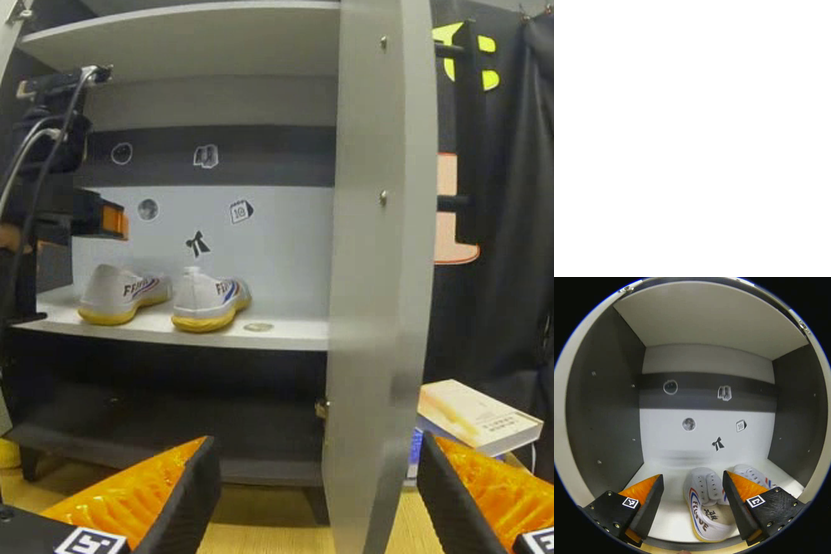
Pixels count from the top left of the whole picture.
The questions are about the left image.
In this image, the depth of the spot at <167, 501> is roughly 97 millimetres.
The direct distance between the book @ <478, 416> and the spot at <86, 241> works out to 821 millimetres.
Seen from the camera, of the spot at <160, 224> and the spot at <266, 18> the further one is the spot at <160, 224>.
